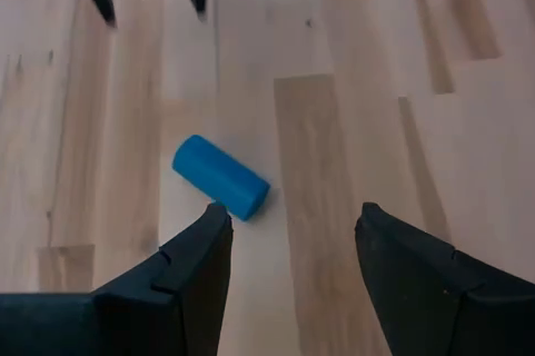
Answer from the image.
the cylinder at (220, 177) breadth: 2.9cm
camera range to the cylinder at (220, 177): 22.5cm
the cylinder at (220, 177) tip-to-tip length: 6.5cm
